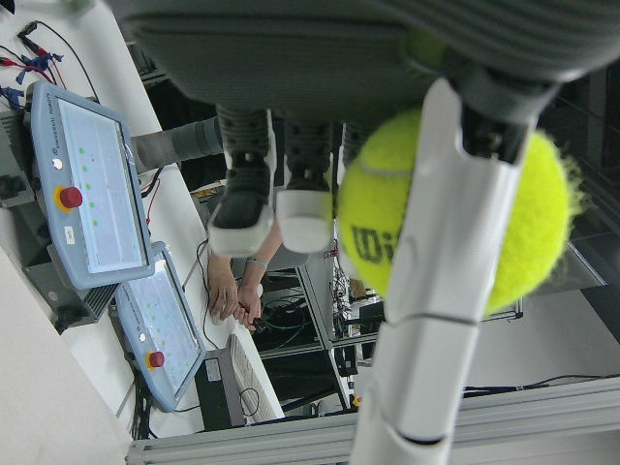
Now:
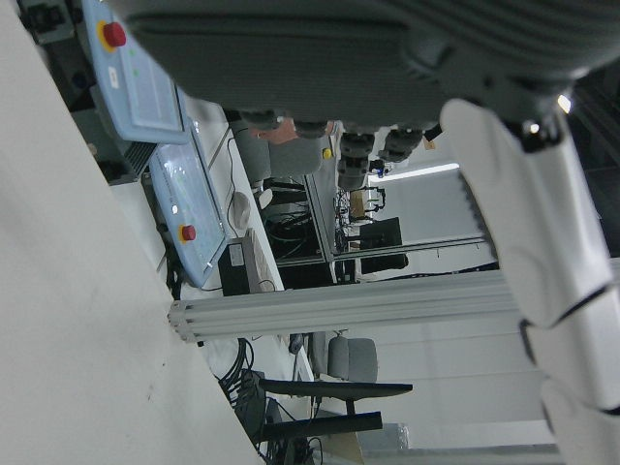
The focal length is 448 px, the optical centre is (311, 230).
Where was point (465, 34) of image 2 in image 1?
on the gripper
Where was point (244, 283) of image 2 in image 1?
[221, 399]
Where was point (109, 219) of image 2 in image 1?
[61, 371]
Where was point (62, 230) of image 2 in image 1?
[7, 395]
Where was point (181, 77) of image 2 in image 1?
on the gripper
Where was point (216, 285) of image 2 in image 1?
[192, 403]
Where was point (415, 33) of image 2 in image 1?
on the gripper
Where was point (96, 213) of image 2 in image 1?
[46, 369]
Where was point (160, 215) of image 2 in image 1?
[127, 344]
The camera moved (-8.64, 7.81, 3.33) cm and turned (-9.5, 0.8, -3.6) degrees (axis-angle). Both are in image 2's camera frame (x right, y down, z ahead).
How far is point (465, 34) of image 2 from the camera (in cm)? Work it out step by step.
Match in image 1: it moves with the camera, so can't triangulate
Estimated depth ~ 7.3 cm
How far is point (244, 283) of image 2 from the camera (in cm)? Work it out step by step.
Match in image 1: (221, 399)
Lens distortion: small
Without the rotation = (221, 399) rotated by (9.5, -0.8, 3.6) degrees = (211, 313)
Shift in x = 211 - 244 = -33 px
Pixels from centre = 211 - 311 = -100 px
Depth = (focal length * move right - pixels from centre * move ahead) / shift = (448 * (-8.64) - (-100) * 3.33) / (-33) = (-3870.72 - (-333)) / (-33) = -3537.72 / (-33) = 107.2 cm
